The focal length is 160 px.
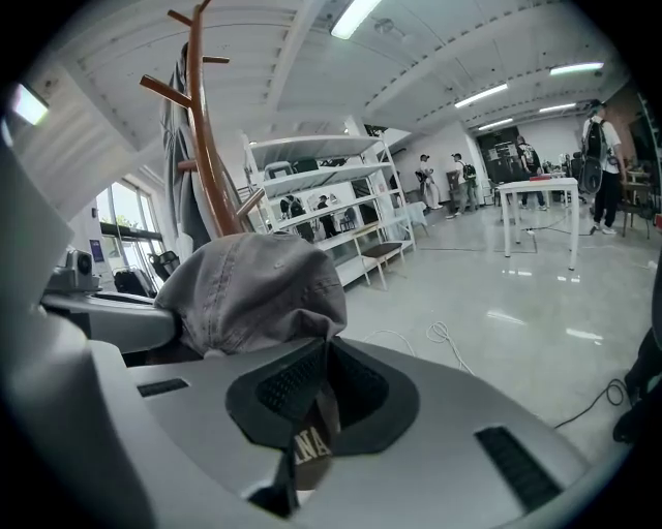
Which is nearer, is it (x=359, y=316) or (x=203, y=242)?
(x=203, y=242)

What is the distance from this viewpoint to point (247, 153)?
1.213m

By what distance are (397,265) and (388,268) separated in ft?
0.475

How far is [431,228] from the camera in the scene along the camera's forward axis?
3253 millimetres

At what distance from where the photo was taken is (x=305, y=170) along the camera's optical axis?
1.584m

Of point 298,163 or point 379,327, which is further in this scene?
point 298,163

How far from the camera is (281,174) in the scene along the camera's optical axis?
4.932 feet

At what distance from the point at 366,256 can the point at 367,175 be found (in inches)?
65.63

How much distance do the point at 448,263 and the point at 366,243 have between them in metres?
1.350

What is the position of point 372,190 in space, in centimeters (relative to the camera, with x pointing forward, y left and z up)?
(260.5, -76.5, 129.2)

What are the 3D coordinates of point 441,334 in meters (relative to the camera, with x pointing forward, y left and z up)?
(0.856, -0.738, -0.481)

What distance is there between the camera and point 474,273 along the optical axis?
124.9 centimetres

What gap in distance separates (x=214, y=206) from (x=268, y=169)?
1.641 m

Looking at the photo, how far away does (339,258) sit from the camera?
249.9cm

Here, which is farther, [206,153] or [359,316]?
[359,316]

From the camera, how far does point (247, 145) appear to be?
119.2 centimetres

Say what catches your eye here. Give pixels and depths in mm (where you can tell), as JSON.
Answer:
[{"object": "crown", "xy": [254, 289]}, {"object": "rack", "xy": [206, 155], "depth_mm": 151}]

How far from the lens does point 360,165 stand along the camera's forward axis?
1.813 meters
